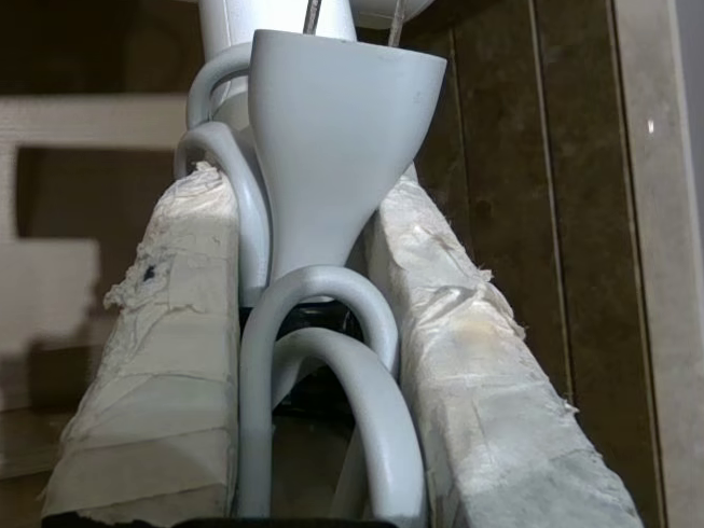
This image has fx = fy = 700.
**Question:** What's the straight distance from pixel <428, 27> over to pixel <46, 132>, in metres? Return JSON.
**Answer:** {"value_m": 0.296}

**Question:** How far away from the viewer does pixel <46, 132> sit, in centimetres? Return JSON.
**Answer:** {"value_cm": 49.6}

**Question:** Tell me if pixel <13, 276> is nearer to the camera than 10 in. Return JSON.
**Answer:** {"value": false}

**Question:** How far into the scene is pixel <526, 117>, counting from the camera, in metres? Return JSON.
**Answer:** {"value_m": 0.429}

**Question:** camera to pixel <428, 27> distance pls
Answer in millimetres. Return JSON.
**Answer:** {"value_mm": 506}

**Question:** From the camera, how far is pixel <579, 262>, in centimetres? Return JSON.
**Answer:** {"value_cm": 40.8}

